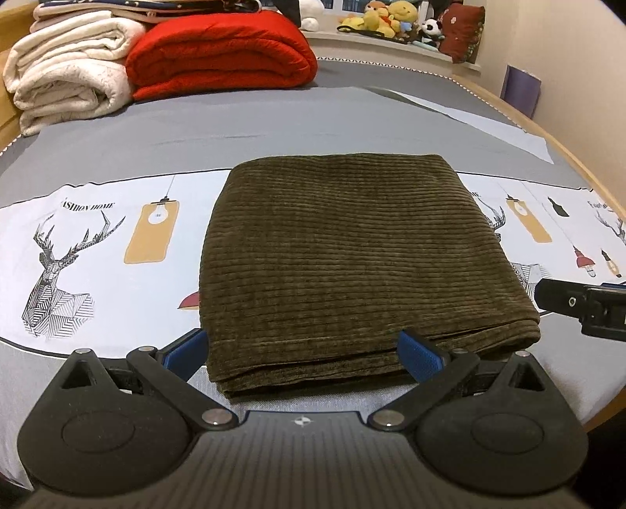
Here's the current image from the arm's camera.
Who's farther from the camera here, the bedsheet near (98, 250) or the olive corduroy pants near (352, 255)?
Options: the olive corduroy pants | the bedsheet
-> the bedsheet
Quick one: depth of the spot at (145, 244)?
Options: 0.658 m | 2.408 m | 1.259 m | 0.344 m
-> 0.344 m
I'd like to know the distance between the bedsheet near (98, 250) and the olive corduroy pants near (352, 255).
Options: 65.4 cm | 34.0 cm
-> 34.0 cm
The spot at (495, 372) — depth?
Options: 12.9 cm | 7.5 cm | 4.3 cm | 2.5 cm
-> 7.5 cm
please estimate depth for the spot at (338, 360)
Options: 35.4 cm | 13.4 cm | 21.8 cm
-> 21.8 cm
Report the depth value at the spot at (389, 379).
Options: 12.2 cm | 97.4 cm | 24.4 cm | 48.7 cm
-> 24.4 cm
